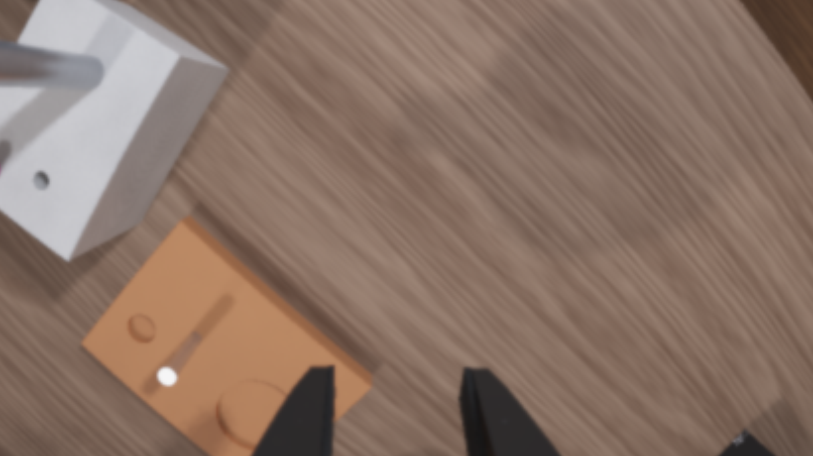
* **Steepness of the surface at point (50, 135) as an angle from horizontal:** 0 degrees
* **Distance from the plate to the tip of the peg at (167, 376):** 4 centimeters
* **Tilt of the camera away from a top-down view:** 12 degrees
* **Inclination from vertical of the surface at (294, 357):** 90 degrees
